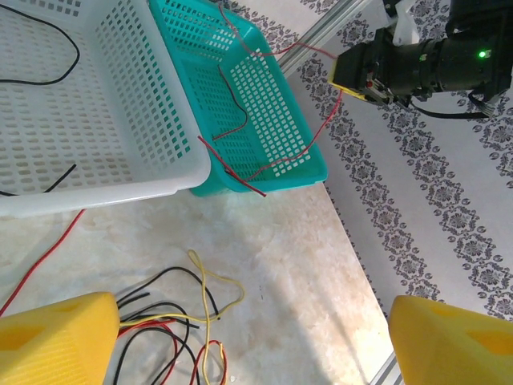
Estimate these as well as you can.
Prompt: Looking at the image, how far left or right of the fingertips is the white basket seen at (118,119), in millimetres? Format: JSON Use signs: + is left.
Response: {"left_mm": 186}

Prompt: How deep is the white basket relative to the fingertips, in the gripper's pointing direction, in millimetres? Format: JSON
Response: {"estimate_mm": 361}

